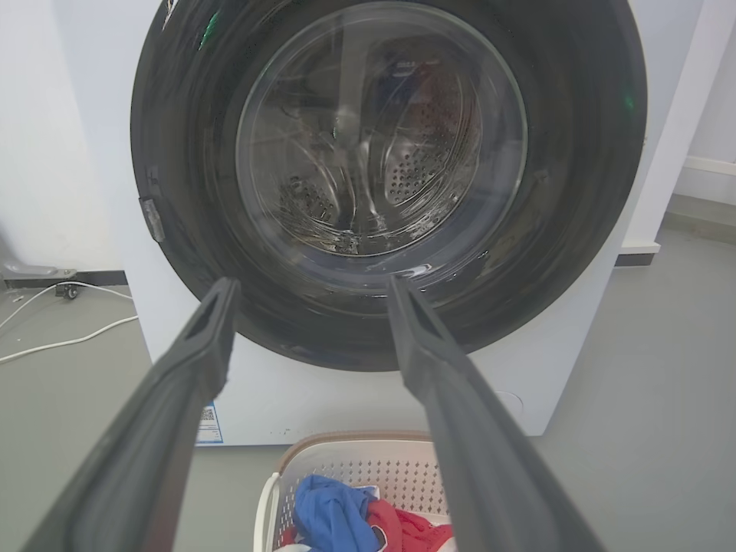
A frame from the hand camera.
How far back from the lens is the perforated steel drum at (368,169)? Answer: 0.453 metres.
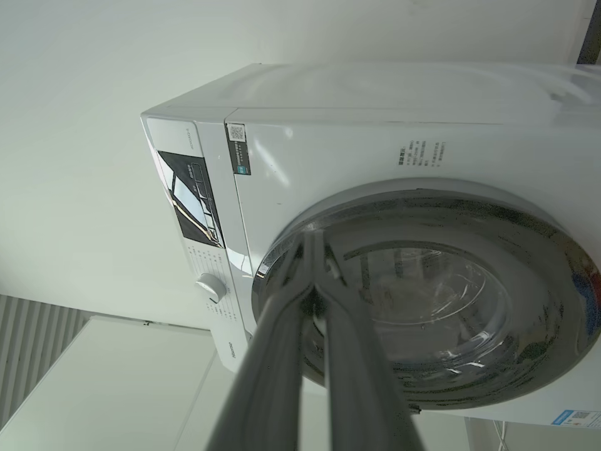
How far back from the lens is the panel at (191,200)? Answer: 0.452 metres.
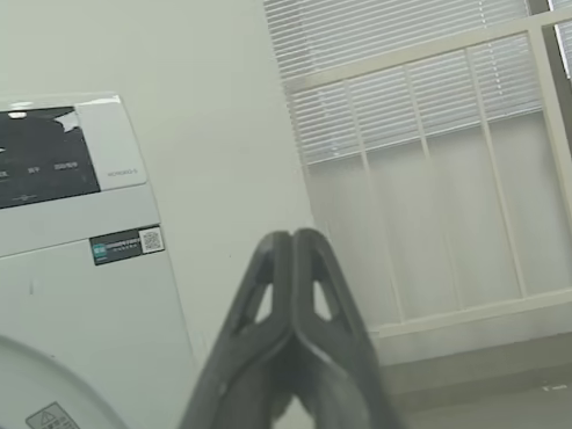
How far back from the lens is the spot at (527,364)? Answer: 1.755 metres.
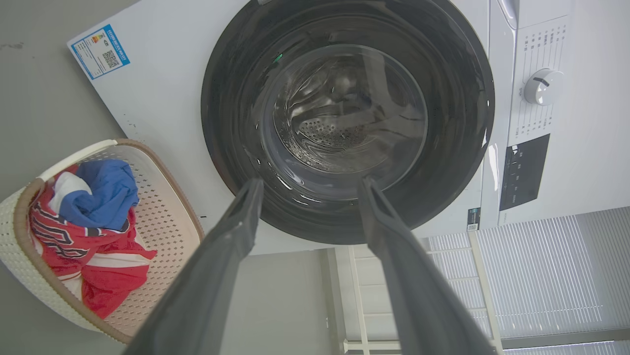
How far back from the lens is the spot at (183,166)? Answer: 0.546 metres.
